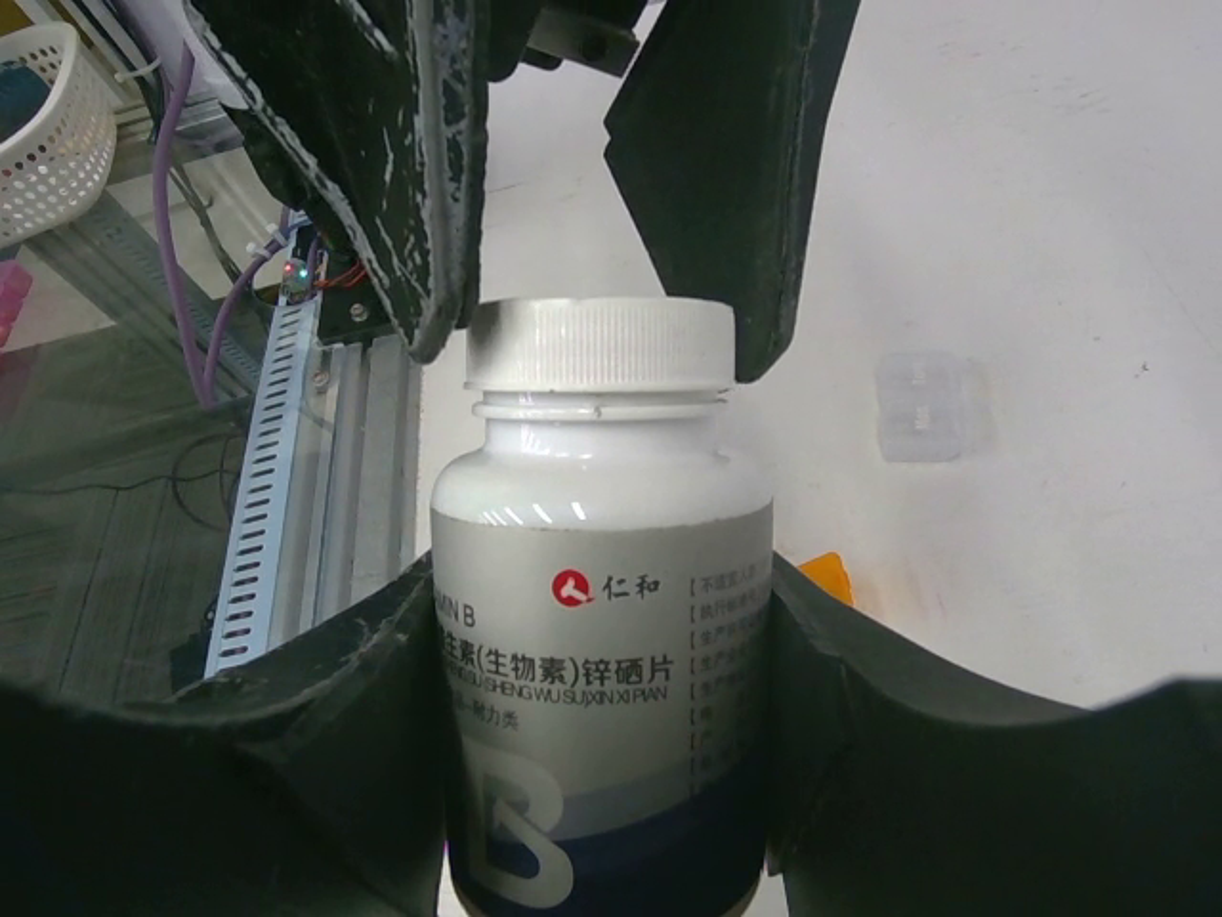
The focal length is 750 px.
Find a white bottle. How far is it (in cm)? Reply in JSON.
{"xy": [604, 543], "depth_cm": 8.8}
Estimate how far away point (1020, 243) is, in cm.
44.9
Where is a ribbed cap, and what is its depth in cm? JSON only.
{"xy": [527, 344], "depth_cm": 9.2}
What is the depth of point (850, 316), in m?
0.447
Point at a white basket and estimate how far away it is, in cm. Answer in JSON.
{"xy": [58, 161], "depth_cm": 65.3}
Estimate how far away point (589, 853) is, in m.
0.093
